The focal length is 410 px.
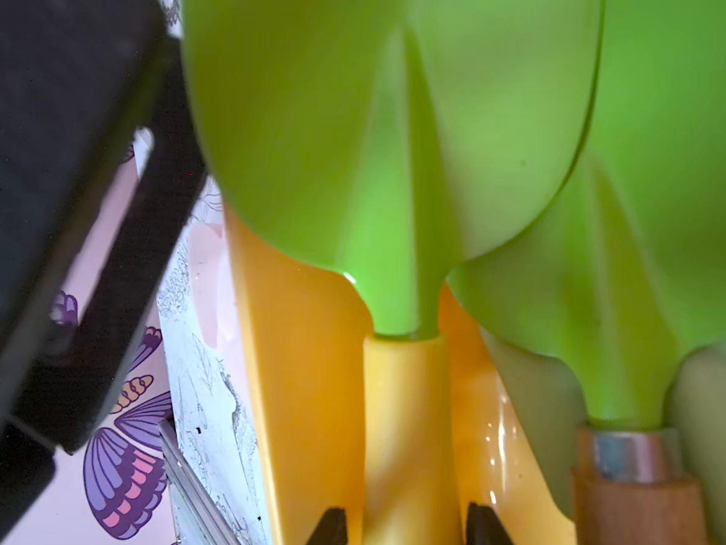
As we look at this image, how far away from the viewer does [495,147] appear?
0.252ft

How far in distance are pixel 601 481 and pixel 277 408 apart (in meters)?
0.063

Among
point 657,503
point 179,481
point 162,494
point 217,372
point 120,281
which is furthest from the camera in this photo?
point 162,494

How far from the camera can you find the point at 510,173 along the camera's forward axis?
0.077 metres

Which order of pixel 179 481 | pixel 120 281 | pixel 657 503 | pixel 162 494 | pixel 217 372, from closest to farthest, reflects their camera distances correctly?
pixel 657 503 < pixel 120 281 < pixel 217 372 < pixel 179 481 < pixel 162 494

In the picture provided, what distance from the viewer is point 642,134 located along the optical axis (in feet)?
0.214

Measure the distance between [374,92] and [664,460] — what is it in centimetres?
7.8

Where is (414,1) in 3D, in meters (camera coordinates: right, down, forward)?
(0.009, -0.043, 0.074)

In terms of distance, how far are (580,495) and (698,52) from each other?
7.0 centimetres

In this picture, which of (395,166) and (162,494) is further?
(162,494)

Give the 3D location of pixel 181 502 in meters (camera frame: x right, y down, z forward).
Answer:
(-0.215, 0.258, 0.512)

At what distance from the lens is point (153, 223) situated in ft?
0.277

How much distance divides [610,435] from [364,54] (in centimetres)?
7.6

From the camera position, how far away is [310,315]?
9.0cm

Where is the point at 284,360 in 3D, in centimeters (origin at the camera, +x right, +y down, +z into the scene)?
(-1.6, 1.7, 8.8)

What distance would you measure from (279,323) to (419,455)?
1.46 inches

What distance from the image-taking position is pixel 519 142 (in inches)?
2.95

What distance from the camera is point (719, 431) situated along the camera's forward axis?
0.065m

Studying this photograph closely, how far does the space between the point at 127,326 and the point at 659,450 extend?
0.100m

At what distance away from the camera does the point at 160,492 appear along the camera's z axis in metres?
0.563

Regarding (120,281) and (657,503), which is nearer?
(657,503)

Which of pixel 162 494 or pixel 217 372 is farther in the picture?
pixel 162 494

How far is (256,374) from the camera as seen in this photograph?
0.086 metres
